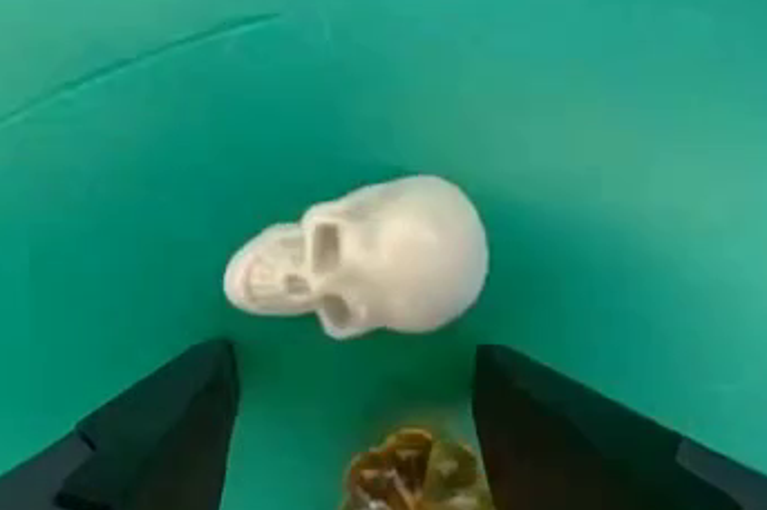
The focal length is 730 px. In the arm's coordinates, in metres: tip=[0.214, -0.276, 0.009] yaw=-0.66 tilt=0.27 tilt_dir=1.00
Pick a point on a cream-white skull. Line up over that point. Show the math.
Cream-white skull: pixel (367, 258)
Spot straight below the gripper: (356, 373)
Gap right in the image ≈ 0.000 m
Gap up in the image ≈ 0.019 m
Image right, in the arm's axes = (cos(yaw), sin(yaw)) = (cos(-0.66), sin(-0.66)) = (0.790, -0.613)
Image up, in the arm's axes = (-sin(yaw), cos(yaw)) = (0.613, 0.790)
Move = gap right × image right + gap up × image up = 0.000 × (0.790, -0.613) + 0.019 × (0.613, 0.790) = (0.012, 0.015) m
New position = tip + move = (0.214, -0.276) + (0.012, 0.015) = (0.226, -0.261) m
Distance to move = √(0.012² + 0.015²) = 0.019 m
Lined up already (within 0.02 m)? 0.019 < 0.02, so yes
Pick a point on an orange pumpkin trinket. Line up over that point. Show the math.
Orange pumpkin trinket: pixel (414, 506)
Spot straight below the gripper: (356, 373)
Gap right in the image ≈ 0.008 m
Gap up in the image ≈ -0.017 m
Image right, in the arm's axes = (cos(yaw), sin(yaw)) = (cos(-0.66), sin(-0.66)) = (0.790, -0.613)
Image up, in the arm's axes = (-sin(yaw), cos(yaw)) = (0.613, 0.790)
Move = gap right × image right + gap up × image up = 0.008 × (0.790, -0.613) + (-0.017) × (0.613, 0.790) = (-0.004, -0.018) m
New position = tip + move = (0.214, -0.276) + (-0.004, -0.018) = (0.210, -0.294) m
Distance to move = √((-0.004)² + (-0.018)²) = 0.018 m
Lined up already (within 0.02 m)? 0.018 < 0.02, so yes
